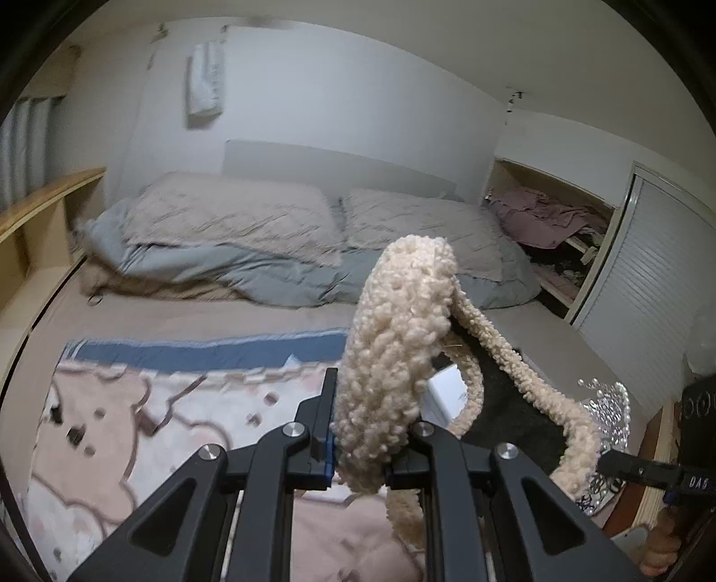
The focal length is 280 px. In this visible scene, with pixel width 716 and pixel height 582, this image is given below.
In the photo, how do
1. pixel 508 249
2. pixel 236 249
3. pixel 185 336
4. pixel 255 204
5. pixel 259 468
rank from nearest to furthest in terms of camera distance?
pixel 259 468 → pixel 185 336 → pixel 236 249 → pixel 255 204 → pixel 508 249

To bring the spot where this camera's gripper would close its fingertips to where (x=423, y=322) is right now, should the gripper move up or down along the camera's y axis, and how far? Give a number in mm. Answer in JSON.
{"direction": "up", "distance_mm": 31}

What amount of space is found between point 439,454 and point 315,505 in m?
0.384

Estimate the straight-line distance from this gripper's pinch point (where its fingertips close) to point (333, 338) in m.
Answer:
0.545

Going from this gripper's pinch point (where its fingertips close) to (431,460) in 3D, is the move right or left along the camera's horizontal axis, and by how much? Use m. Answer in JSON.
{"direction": "right", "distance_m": 0.022}

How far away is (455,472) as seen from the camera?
0.060 metres

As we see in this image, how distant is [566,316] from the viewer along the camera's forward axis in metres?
1.006

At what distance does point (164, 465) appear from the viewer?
1.031ft

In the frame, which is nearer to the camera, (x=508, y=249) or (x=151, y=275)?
(x=151, y=275)

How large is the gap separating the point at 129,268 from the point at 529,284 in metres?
1.505

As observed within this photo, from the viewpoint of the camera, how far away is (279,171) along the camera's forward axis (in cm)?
99.8

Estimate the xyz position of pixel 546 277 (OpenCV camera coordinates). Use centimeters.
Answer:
(98.4, -15.2, 116.5)

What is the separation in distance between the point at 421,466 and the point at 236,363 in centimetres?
54.0

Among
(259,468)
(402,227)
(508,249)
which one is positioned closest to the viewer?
(259,468)

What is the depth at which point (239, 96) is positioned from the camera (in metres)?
0.753

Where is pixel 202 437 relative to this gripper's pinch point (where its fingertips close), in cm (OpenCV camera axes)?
(-26.3, 18.9, 25.3)

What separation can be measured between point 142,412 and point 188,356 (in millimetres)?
169

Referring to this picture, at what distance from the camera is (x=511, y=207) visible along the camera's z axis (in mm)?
1246

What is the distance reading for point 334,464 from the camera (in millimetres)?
77

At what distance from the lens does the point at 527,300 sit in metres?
1.095

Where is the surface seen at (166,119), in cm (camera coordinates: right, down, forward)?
(-72.9, -72.2, 68.2)

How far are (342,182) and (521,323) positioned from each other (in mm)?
957

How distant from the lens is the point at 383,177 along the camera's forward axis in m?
1.169

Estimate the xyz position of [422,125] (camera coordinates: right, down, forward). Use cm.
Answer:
(32.0, -86.4, 107.6)

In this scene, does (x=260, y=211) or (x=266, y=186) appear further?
(x=266, y=186)

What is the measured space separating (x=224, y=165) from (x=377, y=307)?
112.5 centimetres
